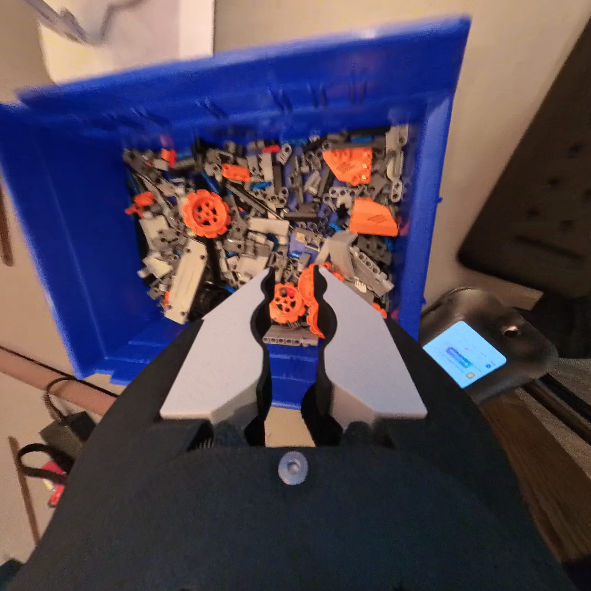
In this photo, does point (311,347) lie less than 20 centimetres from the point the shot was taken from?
No.
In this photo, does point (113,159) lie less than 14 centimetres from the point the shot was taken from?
No.
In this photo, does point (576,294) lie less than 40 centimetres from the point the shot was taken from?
Yes.
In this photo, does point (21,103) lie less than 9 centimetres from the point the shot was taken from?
No.
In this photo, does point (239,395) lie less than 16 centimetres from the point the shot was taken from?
Yes.
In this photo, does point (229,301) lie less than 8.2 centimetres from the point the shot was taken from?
No.
